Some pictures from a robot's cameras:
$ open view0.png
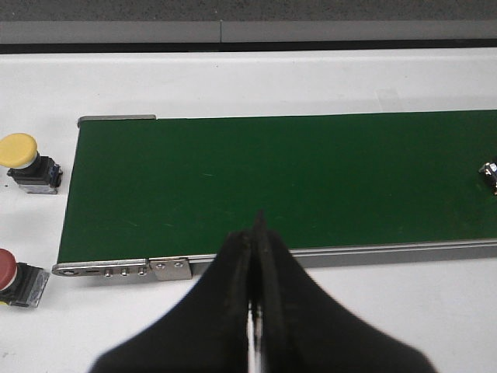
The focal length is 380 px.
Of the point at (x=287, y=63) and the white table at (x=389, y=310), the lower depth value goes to the white table at (x=389, y=310).
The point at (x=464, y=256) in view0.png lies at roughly 16.6 inches from the camera.
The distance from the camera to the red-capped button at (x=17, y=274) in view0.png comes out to 13.0 inches.
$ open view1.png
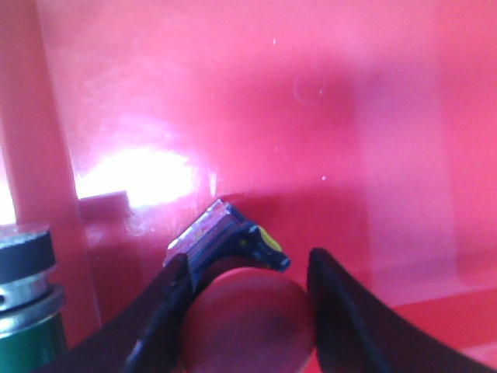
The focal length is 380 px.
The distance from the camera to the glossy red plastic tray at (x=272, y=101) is 6.9 inches.
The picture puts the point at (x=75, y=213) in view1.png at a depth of 6.6 inches.
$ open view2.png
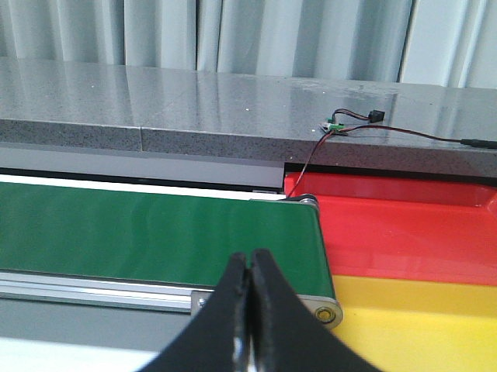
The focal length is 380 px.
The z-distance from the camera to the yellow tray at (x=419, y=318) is 14.6 inches.
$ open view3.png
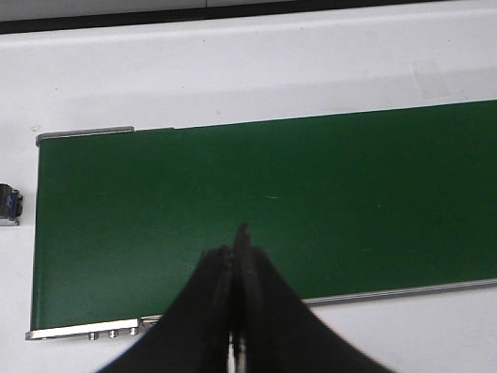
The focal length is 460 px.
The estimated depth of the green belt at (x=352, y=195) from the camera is 14.6 inches.
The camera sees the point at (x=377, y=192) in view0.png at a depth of 14.8 inches.
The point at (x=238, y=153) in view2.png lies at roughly 23.3 inches from the camera.
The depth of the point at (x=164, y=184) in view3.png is 14.4 inches.
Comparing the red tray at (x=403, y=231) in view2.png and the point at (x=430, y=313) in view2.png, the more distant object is the red tray at (x=403, y=231) in view2.png.
